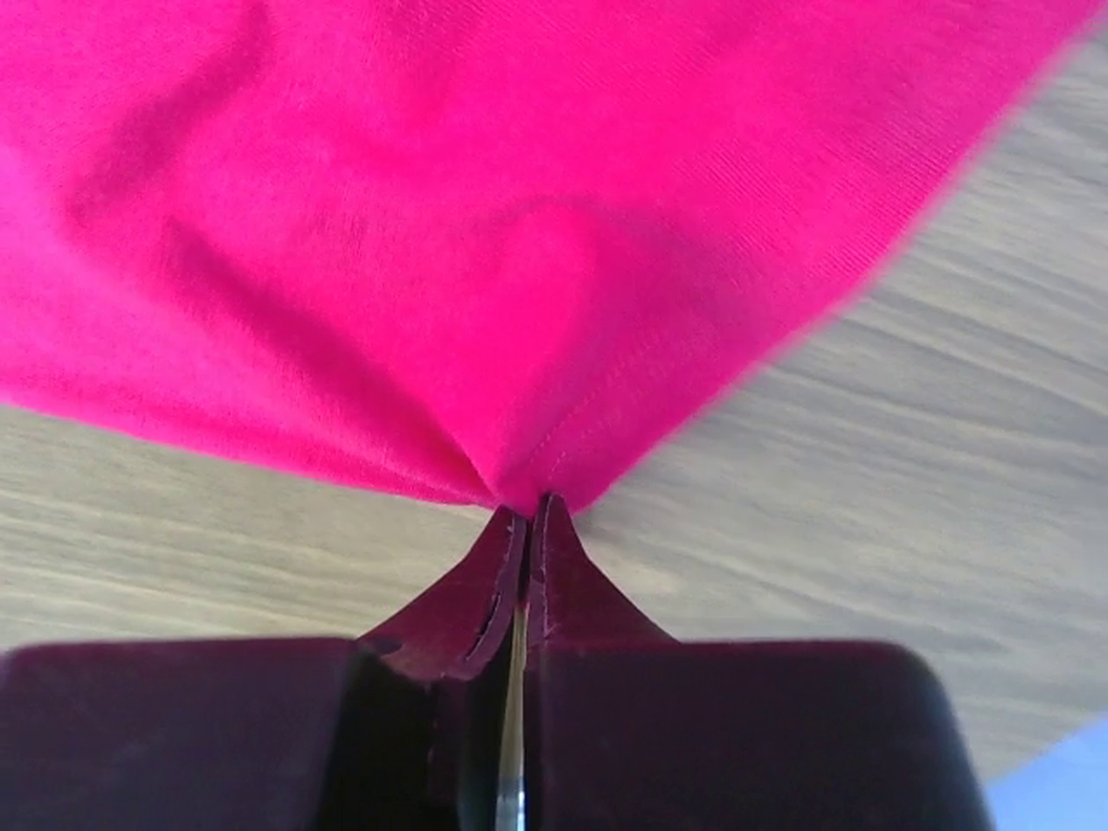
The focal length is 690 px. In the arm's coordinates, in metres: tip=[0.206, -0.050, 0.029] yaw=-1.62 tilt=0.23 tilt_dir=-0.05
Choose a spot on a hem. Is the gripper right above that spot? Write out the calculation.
Hem: at (549, 482)
Going straight down, the gripper lands at: (534, 490)
Gap right in the picture: about 0.004 m
Gap up in the picture: about 0.008 m
Picture right, in the arm's axes = (cos(yaw), sin(yaw)) = (cos(-1.62), sin(-1.62)) = (-0.049, -0.999)
Picture up, in the arm's axes = (-sin(yaw), cos(yaw)) = (0.999, -0.049)
Move = gap right * picture right + gap up * picture up = 0.004 * (-0.049, -0.999) + 0.008 * (0.999, -0.049) = (0.008, -0.004) m
Goal = tip + move = (0.206, -0.050) + (0.008, -0.004) = (0.214, -0.054) m
Distance to move = sqrt(0.008^2 + (-0.004)^2) = 0.009 m
Lined up (within 0.02 m)? 0.009 < 0.02, so yes
